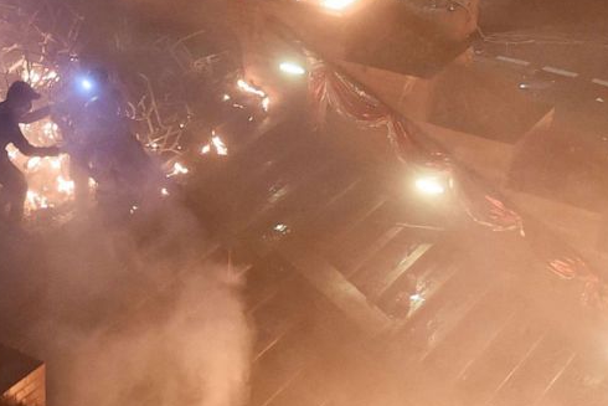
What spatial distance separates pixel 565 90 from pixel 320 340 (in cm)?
875

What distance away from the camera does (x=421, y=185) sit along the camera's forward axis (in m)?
13.0

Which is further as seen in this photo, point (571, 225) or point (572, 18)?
point (572, 18)

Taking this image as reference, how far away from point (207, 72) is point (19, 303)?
192 inches

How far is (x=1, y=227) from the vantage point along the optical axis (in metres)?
10.5

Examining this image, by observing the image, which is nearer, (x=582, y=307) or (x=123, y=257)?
(x=123, y=257)

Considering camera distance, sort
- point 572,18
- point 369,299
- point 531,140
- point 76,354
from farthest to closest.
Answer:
point 572,18 > point 531,140 > point 369,299 > point 76,354

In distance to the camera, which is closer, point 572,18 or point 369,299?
point 369,299

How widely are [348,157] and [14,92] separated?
4.48 meters

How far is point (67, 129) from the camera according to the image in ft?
37.3

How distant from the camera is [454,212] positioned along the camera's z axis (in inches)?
515

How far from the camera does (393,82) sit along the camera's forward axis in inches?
516

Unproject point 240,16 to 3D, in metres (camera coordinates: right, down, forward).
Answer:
(-0.80, -2.30, 13.74)

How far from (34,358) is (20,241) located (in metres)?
2.71

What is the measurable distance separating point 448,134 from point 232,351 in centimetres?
419

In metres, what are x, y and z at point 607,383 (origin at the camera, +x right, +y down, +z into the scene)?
(3.39, 2.03, 12.64)

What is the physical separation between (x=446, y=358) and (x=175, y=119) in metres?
4.00

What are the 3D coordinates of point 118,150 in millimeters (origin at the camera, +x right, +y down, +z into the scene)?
(-1836, -520, 10798)

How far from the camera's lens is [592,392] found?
41.0 ft

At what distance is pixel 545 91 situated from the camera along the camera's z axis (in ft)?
59.3

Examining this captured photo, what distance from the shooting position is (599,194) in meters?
13.2

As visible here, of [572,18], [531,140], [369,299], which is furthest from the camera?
[572,18]

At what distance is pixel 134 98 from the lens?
12.6 m
